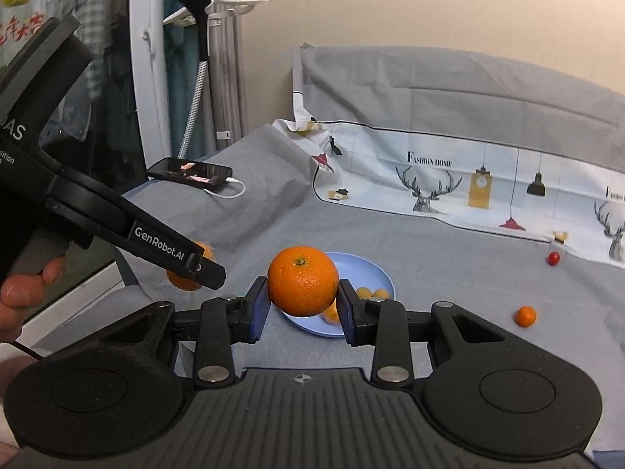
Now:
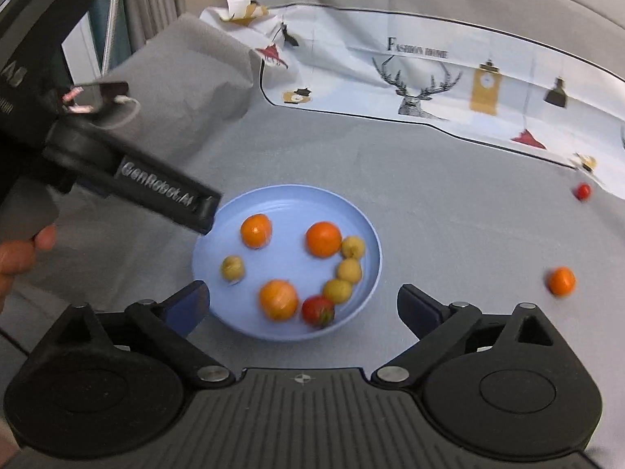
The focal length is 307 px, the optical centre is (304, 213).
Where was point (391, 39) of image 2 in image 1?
[410, 153]
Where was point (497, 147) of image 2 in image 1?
[486, 232]
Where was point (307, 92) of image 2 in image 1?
[345, 192]
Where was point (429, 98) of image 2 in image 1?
[437, 198]
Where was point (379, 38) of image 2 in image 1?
[401, 152]
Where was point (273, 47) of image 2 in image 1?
[323, 155]
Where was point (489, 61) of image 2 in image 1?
[483, 167]
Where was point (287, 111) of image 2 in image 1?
[331, 205]
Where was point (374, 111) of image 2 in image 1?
[395, 208]
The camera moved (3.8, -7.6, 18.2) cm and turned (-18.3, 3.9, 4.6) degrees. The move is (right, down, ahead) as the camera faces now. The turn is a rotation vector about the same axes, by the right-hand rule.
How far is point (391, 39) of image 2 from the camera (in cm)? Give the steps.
Same point in image 1: (410, 153)
Lens distortion: too large to triangulate
Depth ≈ 51.9 cm
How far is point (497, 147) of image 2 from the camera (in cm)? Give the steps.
Same point in image 1: (486, 232)
Lens distortion: too large to triangulate
Depth ≈ 45.9 cm
